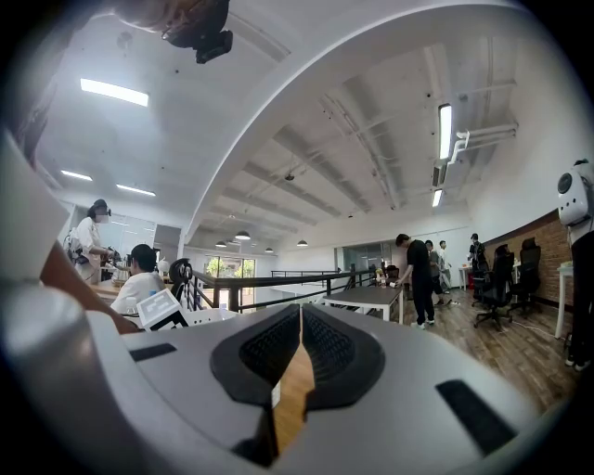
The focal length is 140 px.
What's the camera depth reading for pixel (348, 179)? Answer in a sentence.

In this image, the depth of pixel (348, 179) is roughly 3.90 metres.

need distance pixel (348, 179) to pixel (342, 160)
Answer in a sentence.

From pixel (348, 179) to pixel (342, 160) it is 0.85 metres.

Tell me how far into the scene pixel (170, 237) sits, measured from the camera. Answer in a sentence.

The depth of pixel (170, 237) is 3.78 metres.

Need the closer of pixel (262, 241) and pixel (273, 207) to the camera. Answer in a sentence.

Of pixel (262, 241) and pixel (273, 207), the lower depth value goes to pixel (273, 207).

Please tell me the depth of pixel (182, 173) as seen from the camera. Answer in a sentence.

The camera depth at pixel (182, 173) is 3.24 metres.

